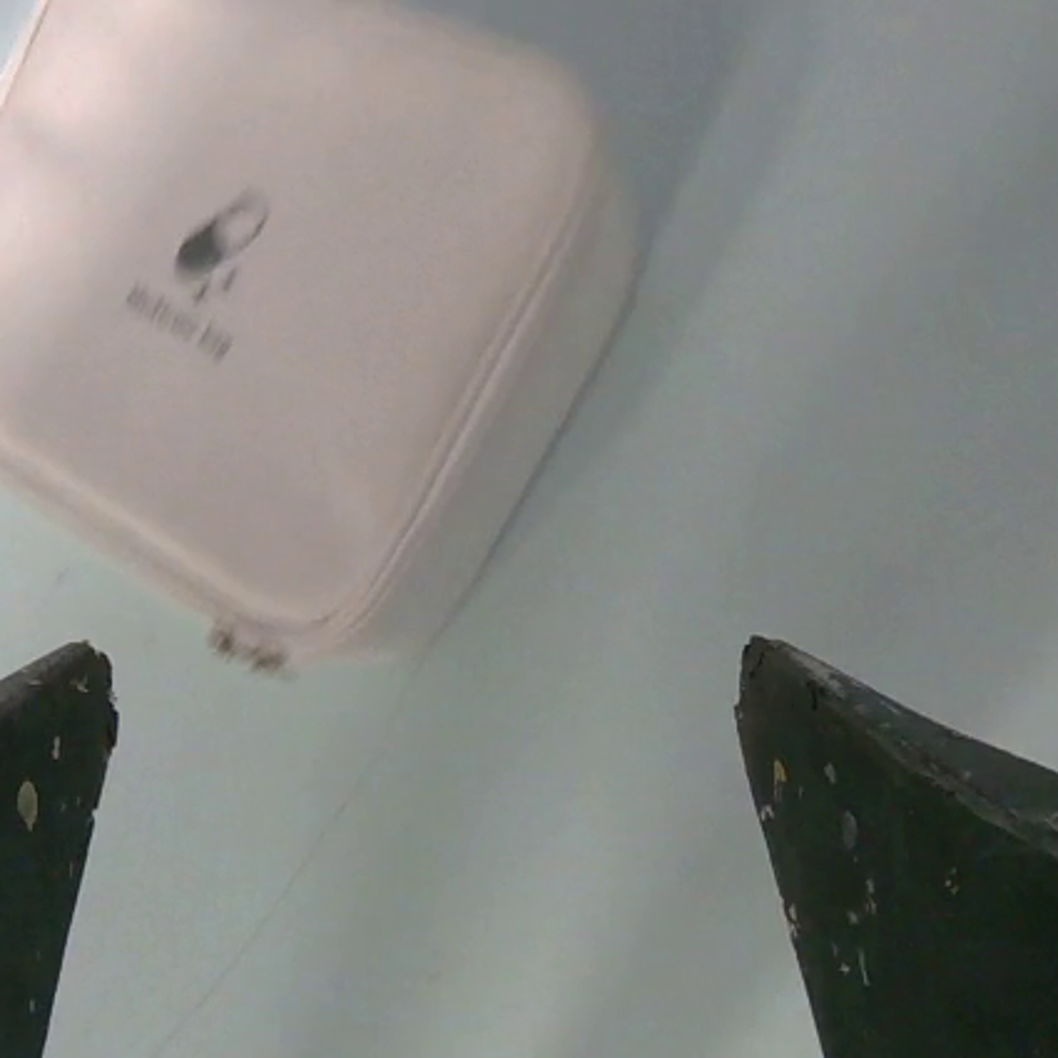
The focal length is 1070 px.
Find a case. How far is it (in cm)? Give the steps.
Position in the image: (267, 285)
Opposite edges: (129, 561), (405, 9)
Span in the image = √((405 - 129)² + (561 - 9)²) = 617 px
Actual span ≈ 22.5 cm
Distance from the camera = focal length · actual span / span in the image = 1070 · 22.5 / 617 = 39.0 cm
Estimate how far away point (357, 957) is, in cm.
44.7
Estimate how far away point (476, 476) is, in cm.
37.7
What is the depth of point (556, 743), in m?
0.427
